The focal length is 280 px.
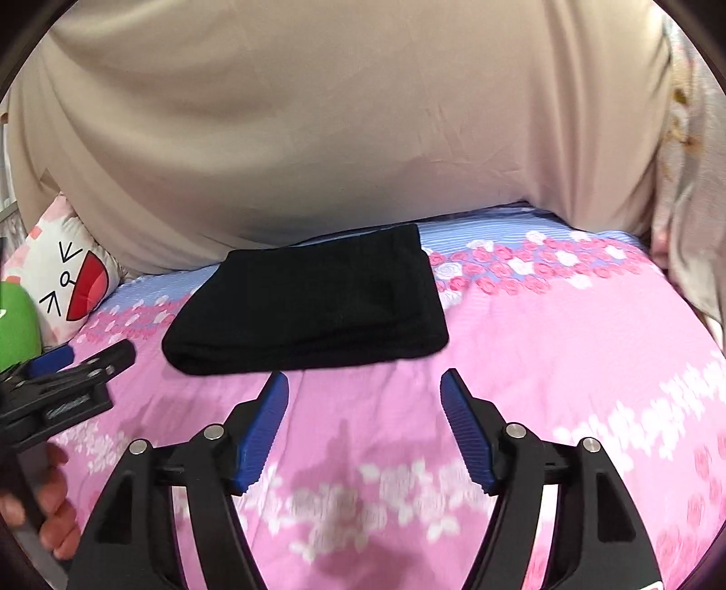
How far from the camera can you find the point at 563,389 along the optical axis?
0.595 feet

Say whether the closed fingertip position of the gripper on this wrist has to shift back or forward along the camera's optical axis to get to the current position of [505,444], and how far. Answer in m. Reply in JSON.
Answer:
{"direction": "back", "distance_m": 0.063}

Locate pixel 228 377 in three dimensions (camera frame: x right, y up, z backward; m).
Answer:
(-0.144, -0.079, -0.270)

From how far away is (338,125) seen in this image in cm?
27.8

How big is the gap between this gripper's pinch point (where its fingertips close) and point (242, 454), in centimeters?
7.3

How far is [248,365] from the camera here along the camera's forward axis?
0.257 meters

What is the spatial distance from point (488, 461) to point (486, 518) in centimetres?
11.9

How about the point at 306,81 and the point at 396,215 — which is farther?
the point at 396,215

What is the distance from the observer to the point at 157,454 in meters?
0.060

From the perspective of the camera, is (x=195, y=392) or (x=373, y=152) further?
(x=373, y=152)

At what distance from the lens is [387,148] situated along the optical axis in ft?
0.989

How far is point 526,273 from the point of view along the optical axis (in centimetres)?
31.2

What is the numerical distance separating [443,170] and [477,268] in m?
0.138

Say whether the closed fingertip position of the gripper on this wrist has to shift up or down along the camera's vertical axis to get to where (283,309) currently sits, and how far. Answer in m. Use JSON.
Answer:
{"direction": "up", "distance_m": 0.031}

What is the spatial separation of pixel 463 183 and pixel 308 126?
0.222 meters

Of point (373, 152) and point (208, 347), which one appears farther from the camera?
point (373, 152)

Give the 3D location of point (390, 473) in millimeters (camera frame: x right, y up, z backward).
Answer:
(19, -116, -167)

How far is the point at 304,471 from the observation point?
0.177 meters

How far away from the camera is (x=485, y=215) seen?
42.5 centimetres

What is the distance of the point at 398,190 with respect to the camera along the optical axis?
1.175ft

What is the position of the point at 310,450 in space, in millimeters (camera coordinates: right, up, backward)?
(-40, -113, -191)

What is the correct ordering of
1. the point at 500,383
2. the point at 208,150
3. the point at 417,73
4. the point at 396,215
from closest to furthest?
1. the point at 500,383
2. the point at 417,73
3. the point at 208,150
4. the point at 396,215

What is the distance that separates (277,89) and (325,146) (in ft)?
0.317

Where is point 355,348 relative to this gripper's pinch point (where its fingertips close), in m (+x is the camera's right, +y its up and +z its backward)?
(-0.007, -0.003, -0.117)

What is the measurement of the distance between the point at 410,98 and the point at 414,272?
0.675ft

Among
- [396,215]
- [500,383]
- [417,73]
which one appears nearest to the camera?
[500,383]

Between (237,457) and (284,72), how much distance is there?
0.356 meters
